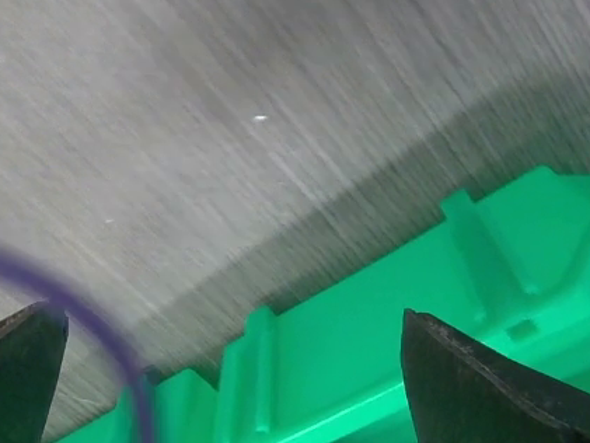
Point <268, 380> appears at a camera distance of 21 centimeters.
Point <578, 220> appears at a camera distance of 19 centimeters.
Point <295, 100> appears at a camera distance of 21 centimeters.
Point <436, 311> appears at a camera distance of 19 centimeters.
